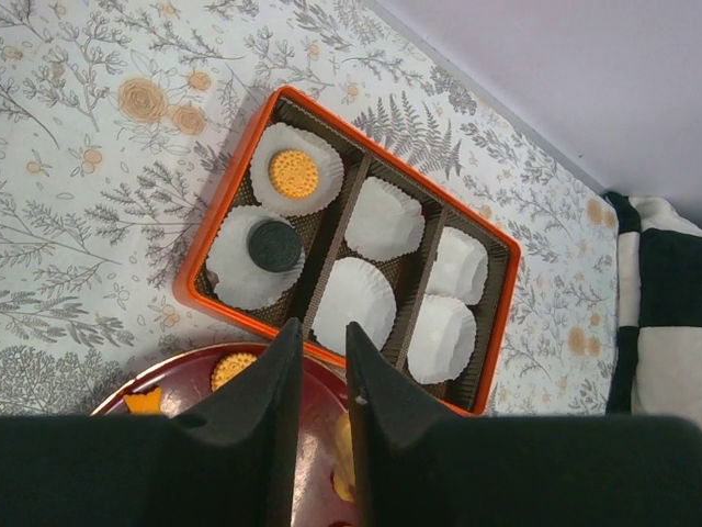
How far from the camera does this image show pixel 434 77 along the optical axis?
1.910ft

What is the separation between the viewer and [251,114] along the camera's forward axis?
444 mm

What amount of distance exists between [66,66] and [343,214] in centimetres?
25.6

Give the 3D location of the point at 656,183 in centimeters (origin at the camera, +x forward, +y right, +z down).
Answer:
(73.6, 46.7, -12.2)

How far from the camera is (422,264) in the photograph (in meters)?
0.479

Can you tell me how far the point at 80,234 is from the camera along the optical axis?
0.356 metres

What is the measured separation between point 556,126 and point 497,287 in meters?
0.295

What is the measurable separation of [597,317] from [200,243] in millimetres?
586

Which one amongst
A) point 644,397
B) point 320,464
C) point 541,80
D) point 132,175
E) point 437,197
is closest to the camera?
point 132,175

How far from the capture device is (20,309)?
0.329m

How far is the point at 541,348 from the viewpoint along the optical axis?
623 mm

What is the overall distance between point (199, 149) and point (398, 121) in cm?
23.6

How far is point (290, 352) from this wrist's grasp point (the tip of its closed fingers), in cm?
3.6

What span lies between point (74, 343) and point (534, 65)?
1.897ft

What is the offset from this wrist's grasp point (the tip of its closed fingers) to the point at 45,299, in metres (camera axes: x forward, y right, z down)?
(0.189, -0.219, 0.006)

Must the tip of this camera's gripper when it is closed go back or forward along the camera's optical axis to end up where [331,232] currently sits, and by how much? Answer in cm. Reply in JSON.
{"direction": "forward", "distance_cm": 28.2}

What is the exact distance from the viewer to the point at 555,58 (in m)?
0.565

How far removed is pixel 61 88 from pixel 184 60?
0.106 m

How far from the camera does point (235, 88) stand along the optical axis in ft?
1.443

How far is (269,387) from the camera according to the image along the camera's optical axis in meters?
0.090

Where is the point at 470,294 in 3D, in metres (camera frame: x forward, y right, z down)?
(0.541, 0.135, 0.036)

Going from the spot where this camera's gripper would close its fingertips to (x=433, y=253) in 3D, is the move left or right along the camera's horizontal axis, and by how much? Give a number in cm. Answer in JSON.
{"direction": "right", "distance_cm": 9.2}

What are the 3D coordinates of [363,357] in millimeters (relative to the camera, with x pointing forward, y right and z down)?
(110, 3, 22)

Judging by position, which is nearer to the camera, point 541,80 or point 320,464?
point 320,464

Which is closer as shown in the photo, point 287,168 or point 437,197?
point 287,168

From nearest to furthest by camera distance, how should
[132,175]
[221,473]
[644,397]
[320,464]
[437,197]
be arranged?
[221,473] → [132,175] → [320,464] → [437,197] → [644,397]

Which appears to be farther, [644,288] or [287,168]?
[644,288]
